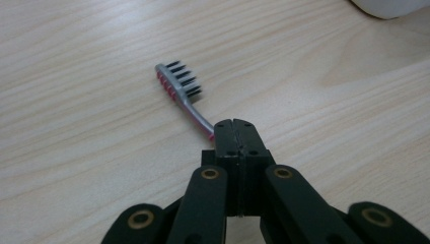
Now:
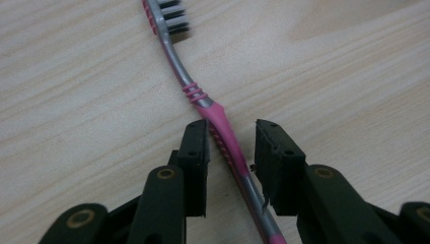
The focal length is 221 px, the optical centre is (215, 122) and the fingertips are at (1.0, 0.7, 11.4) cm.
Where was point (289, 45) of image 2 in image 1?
[321, 89]
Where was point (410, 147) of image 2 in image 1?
out of view
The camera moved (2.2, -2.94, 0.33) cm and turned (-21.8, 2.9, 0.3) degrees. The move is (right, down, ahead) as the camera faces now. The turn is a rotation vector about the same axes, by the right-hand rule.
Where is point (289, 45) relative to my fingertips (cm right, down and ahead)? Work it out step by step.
Match in image 1: (321, 89)
Lens distortion: small
With the camera's turn undone = (321, 89) rotated by (21.8, -2.9, -0.3) degrees = (321, -6)
Parallax in y = -6 - 45 = -51 px
Pixels from centre = -6 - 122 = -128 px
Depth = (focal length × move down - pixels from centre × move ahead) / parallax = (221 × (-2.94) - (-128) × 0.33) / (-51) = (-649.74 - (-42.24)) / (-51) = -607.5 / (-51) = 11.9 cm
Right of the camera = (x - centre x) × depth / focal length = (289 - 215) × 11.9 / 221 = 4.0 cm
Down from the camera = (y - centre y) × depth / focal length = (45 - 122) × 11.9 / 221 = -4.1 cm
From the fingertips = (right, down, depth) - fingertips = (4.0, -4.1, 11.9) - (1.0, 0.7, 11.4) = (3.0, -4.8, 0.5) cm
Is that point where the fingertips would close? no
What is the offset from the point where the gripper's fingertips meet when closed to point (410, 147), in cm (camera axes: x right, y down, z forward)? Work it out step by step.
Match in image 1: out of view, so can't triangulate
Depth by eye ≈ 12.5 cm
Right of the camera ≈ 11.2 cm
Down from the camera ≈ 1.5 cm
From the fingertips = (right, down, depth) - fingertips = (11.2, 1.5, 12.5) - (1.0, 0.7, 11.4) = (10.2, 0.8, 1.1) cm
Is that point where the fingertips would close? no
